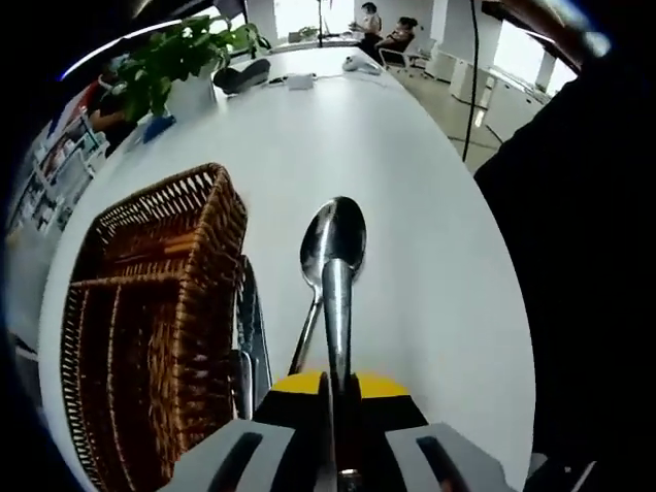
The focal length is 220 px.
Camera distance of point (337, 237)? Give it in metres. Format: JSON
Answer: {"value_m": 0.142}
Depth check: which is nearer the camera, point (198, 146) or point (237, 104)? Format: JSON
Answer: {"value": "point (198, 146)"}
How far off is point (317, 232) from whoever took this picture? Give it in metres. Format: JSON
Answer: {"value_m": 0.144}
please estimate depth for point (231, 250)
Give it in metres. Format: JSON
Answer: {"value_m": 0.149}
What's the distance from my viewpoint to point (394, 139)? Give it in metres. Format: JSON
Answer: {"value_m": 0.240}
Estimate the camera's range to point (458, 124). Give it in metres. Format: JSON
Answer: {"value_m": 1.712}
